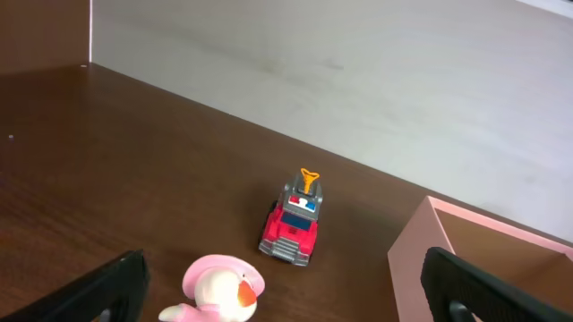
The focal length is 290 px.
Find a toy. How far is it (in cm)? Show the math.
Position in the image: (287, 240)
Edge pixels: (281, 259), (310, 172)
Apparent span = √((310 - 281)² + (259 - 172)²) = 92 px
True span ≈ 10.7 cm
Distance from the camera = focal length × true span / apparent span = 290 × 10.7 / 92 = 33.7 cm
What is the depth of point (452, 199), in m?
0.61
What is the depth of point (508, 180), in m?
0.59
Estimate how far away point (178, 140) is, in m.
0.48
